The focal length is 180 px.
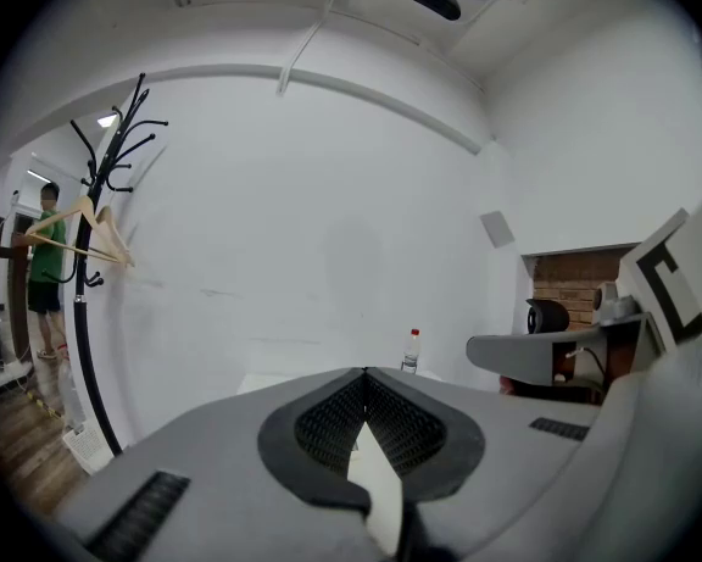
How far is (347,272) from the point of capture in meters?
0.750

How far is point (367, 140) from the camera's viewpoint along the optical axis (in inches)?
30.69

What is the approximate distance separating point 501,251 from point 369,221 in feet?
2.922

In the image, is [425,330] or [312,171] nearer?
[312,171]

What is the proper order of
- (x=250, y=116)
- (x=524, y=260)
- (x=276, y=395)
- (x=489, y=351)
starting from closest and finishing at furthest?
(x=276, y=395) < (x=489, y=351) < (x=250, y=116) < (x=524, y=260)

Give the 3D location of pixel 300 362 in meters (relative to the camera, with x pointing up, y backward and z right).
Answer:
(-0.326, -0.697, -0.203)

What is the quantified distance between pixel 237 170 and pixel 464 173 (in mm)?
1274

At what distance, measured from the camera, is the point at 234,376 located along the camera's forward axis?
62.8 cm

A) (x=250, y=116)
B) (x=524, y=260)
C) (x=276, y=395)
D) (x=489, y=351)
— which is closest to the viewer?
(x=276, y=395)

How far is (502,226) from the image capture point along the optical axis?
86.5cm

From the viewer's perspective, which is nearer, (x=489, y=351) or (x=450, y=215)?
(x=489, y=351)

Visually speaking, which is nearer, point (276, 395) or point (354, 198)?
point (276, 395)

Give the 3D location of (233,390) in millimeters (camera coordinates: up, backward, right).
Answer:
(-443, -623, -477)

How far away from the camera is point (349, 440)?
3.35 inches

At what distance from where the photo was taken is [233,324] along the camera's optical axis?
0.636m

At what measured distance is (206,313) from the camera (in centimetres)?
61.1

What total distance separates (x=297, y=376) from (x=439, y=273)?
31.63 inches

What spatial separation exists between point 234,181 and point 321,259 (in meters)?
0.490

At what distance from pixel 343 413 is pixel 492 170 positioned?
1.460 meters

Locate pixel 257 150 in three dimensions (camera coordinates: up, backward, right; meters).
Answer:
(0.557, -0.652, -0.413)

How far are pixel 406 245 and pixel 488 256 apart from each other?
626 mm

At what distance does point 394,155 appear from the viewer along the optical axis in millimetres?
816

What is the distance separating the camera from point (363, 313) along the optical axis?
0.766 m
